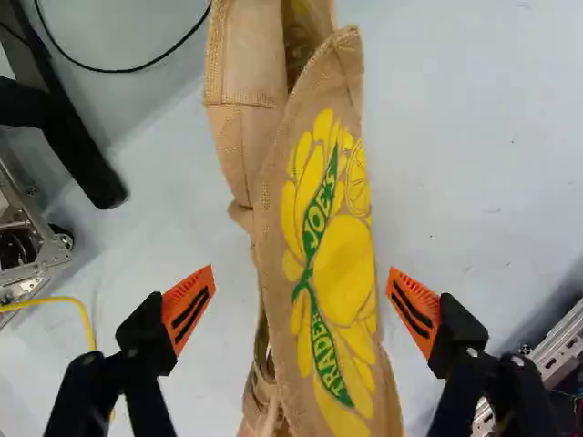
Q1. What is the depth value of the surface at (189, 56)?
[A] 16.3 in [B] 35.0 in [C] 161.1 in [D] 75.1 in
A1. [A]

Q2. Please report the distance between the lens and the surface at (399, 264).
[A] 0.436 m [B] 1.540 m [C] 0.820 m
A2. [A]

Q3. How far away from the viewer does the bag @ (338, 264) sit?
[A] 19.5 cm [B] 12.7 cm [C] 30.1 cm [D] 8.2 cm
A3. [C]

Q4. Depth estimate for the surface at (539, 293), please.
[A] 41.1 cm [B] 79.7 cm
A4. [A]

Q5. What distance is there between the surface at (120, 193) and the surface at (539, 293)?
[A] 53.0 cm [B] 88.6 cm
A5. [B]

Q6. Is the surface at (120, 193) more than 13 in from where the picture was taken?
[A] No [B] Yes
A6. [B]

